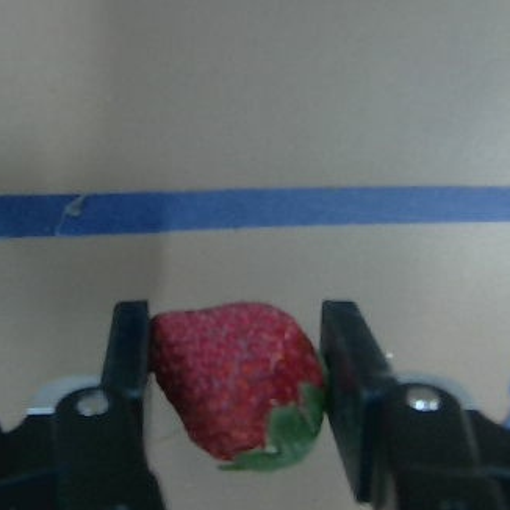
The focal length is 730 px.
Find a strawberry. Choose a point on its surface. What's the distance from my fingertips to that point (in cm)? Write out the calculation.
Where the fingertips would meet: at (237, 349), depth ~ 15.9 cm
Strawberry: at (237, 368), depth ~ 14.4 cm
Forward = object depth - fingertip depth = 14.4 - 15.9 = -1.5 cm
Right of the fingertips ~ -0.1 cm
Down from the fingertips ~ 0.0 cm
Total distance = sqrt(forward**2 + right**2 + down**2) = sqrt((-1.5)**2 + (-0.1)**2 + 0.0**2) = 1.5 cm
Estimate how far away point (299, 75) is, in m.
0.167
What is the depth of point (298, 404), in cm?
14.2
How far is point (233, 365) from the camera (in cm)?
14.5
